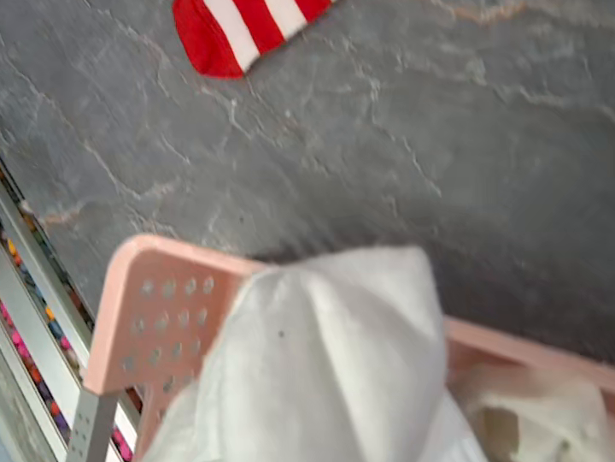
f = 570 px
Operator: which is deeper the spot at pixel <8, 40> or the spot at pixel <272, 13>
Robot: The spot at pixel <8, 40>, it's more distant.
Operator: depth of the spot at pixel <438, 55>
Robot: Estimated at 275 millimeters.
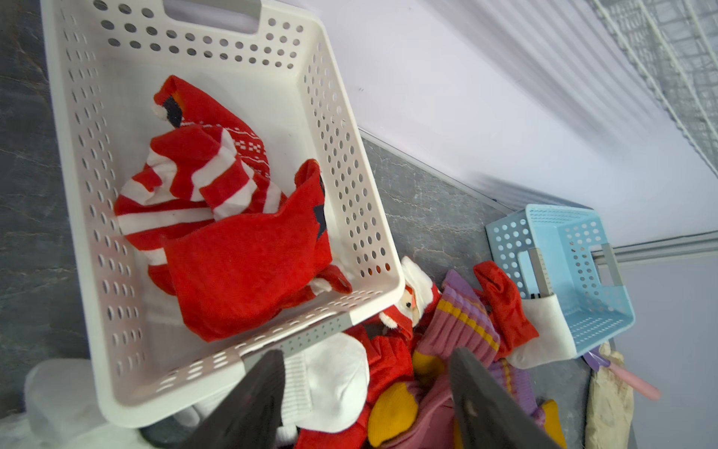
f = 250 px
Operator: which is deeper the spot at pixel <402, 302> or the spot at pixel <594, 176>
Robot: The spot at pixel <594, 176>, it's more distant.
Operator: depth of the spot at pixel <133, 224>
Robot: Estimated at 191 millimeters.
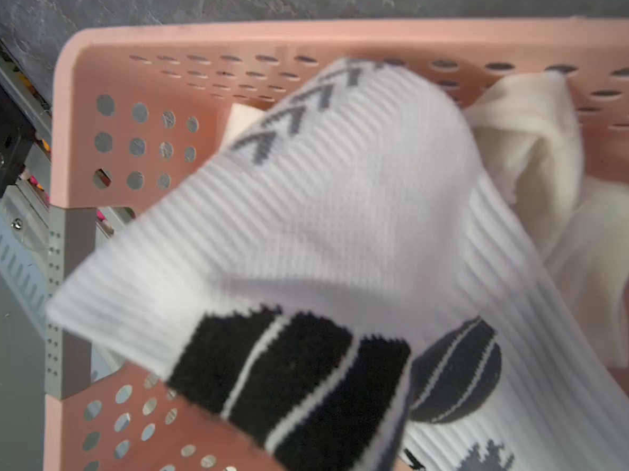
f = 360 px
Operator: which is deeper the spot at pixel <30, 124> or the spot at pixel <67, 178>
Robot: The spot at pixel <30, 124>, it's more distant.
Operator: depth of the spot at pixel <378, 174>
Robot: Estimated at 85 millimeters.
